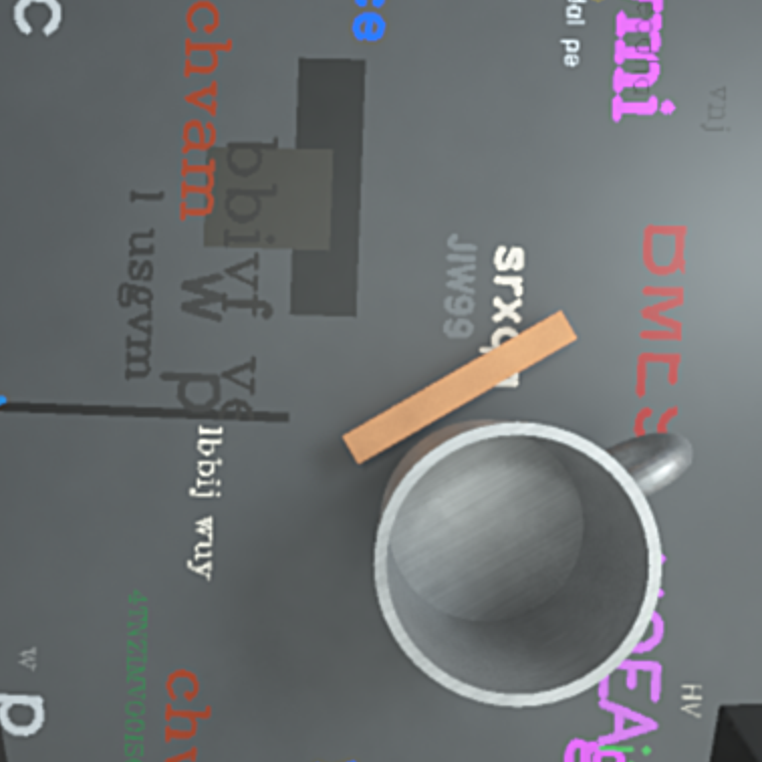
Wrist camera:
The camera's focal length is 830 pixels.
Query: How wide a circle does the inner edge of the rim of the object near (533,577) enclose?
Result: roughly 7.8 centimeters
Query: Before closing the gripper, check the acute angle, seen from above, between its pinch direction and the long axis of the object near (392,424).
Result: roughly 30 degrees
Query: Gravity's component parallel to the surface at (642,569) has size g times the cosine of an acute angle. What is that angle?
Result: roughly 2 degrees
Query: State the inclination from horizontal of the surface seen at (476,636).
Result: roughly 89 degrees
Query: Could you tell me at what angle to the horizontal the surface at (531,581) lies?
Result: roughly 0 degrees
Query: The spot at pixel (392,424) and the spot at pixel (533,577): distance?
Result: roughly 8.3 centimeters
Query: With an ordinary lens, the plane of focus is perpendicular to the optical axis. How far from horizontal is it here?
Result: roughly 2 degrees
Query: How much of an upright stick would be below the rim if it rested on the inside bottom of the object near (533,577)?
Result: roughly 8.1 centimeters
